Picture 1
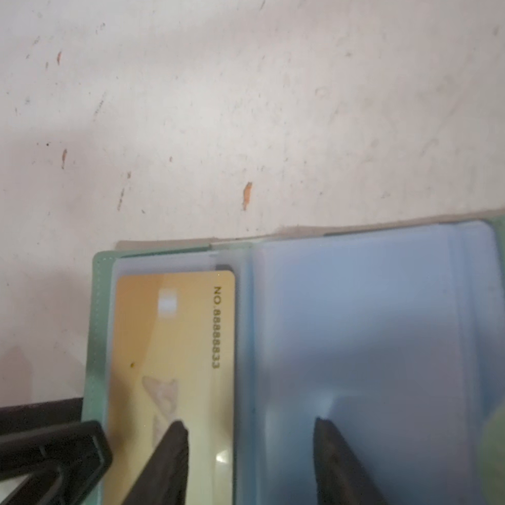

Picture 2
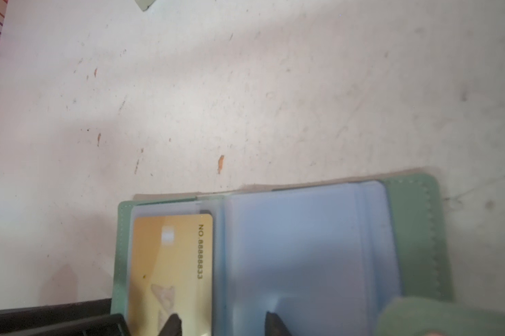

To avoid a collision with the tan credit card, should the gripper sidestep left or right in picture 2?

Right

